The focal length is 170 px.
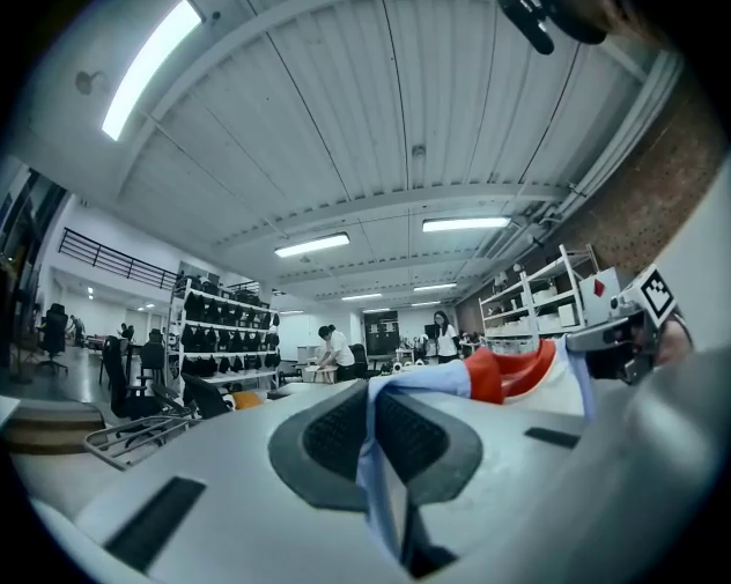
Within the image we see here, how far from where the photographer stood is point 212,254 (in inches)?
100.86

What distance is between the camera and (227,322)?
2.360m

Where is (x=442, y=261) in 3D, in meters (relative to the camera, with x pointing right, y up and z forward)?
(1.695, 0.667, 3.624)

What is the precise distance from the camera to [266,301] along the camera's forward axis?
155.52 inches

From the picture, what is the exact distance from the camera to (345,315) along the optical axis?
5076 millimetres

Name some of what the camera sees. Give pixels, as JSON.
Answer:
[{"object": "blue cloth", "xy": [373, 472]}]

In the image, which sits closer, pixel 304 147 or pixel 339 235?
pixel 304 147

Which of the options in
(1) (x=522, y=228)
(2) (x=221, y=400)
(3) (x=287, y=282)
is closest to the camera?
(2) (x=221, y=400)

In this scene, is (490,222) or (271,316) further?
(271,316)

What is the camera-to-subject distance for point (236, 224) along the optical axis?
223.7 cm

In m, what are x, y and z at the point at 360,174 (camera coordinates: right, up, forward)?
(-0.059, 1.300, 1.703)

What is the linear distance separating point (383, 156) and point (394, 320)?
4.646 meters

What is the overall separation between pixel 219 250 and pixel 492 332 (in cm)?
599.7

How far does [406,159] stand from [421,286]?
3601 mm

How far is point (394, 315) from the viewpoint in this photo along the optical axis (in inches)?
217.28

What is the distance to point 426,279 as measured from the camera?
4797mm

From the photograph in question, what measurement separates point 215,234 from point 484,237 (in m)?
4.931

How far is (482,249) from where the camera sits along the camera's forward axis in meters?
3.326
